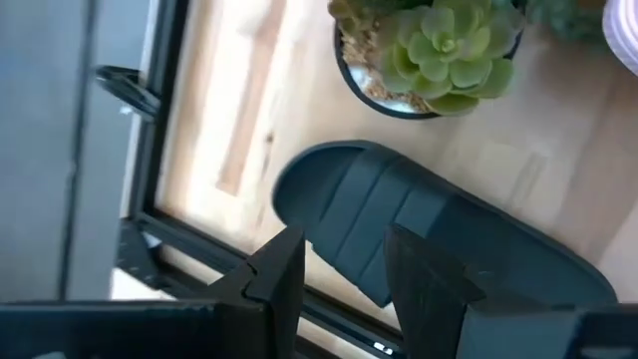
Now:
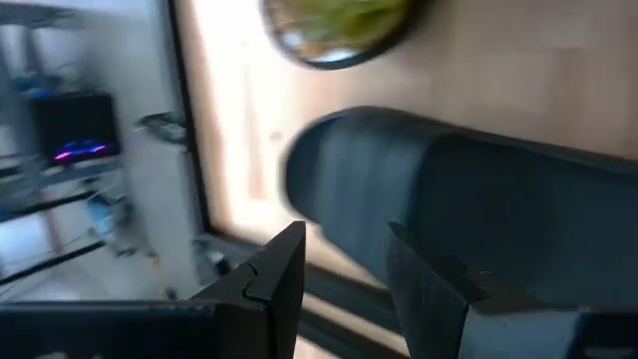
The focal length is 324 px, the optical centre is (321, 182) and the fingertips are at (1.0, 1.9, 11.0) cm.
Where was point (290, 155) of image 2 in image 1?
[295, 165]
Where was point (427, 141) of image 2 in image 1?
[445, 197]
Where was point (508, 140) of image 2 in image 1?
[489, 206]
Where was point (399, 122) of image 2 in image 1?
[417, 171]
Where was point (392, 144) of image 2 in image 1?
[413, 188]
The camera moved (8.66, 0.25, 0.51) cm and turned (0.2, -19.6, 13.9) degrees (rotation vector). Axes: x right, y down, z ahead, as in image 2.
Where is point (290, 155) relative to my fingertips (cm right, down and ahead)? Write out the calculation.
In image 1: (295, 165)
Lens distortion: small
Without the rotation = (295, 165) rotated by (-0.2, 19.6, -13.9) degrees = (403, 159)
Shift in x = 403 − 290 = 113 px
Pixels from centre = 403 − 321 = 82 px
Depth = (focal length × move right − pixels from centre × move ahead) / shift = (324 × 8.66 − 82 × 0.51) / 113 = (2805.84 − 41.82) / 113 = 2764.02 / 113 = 24.5 cm
Right of the camera = (x − centre x) × depth / focal length = (290 − 321) × 24.5 / 324 = -2.3 cm
Down from the camera = (y − centre y) × depth / focal length = (155 − 182) × 24.5 / 324 = -2.0 cm
From the fingertips = (right, down, depth) − fingertips = (-2.3, -2.0, 24.5) − (1.0, 1.9, 11.0) = (-3.3, -3.9, 13.5) cm
Between the fingers? no
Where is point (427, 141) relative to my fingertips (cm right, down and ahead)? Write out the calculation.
In image 1: (445, 197)
Lens distortion: small
Without the rotation = (445, 197) rotated by (-0.2, 19.6, -13.9) degrees = (597, 149)
Shift in x = 597 − 427 = 170 px
Pixels from centre = 597 − 321 = 276 px
Depth = (focal length × move right − pixels from centre × move ahead) / shift = (324 × 8.66 − 276 × 0.51) / 170 = (2805.84 − 140.76) / 170 = 2665.08 / 170 = 15.7 cm
Right of the camera = (x − centre x) × depth / focal length = (427 − 321) × 15.7 / 324 = 5.1 cm
Down from the camera = (y − centre y) × depth / focal length = (141 − 182) × 15.7 / 324 = -2.0 cm
From the fingertips = (right, down, depth) − fingertips = (5.1, -2.0, 15.7) − (1.0, 1.9, 11.0) = (4.1, -3.9, 4.7) cm
Between the fingers? no
